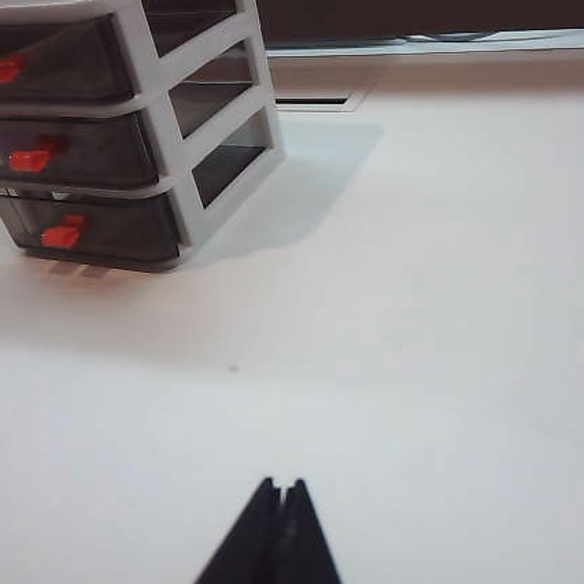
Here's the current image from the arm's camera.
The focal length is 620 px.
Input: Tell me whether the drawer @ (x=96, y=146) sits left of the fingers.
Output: yes
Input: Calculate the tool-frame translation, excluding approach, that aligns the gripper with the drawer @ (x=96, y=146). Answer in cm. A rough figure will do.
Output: left: 13; down: 4
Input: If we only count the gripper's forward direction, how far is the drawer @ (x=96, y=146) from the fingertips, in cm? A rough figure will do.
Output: 25
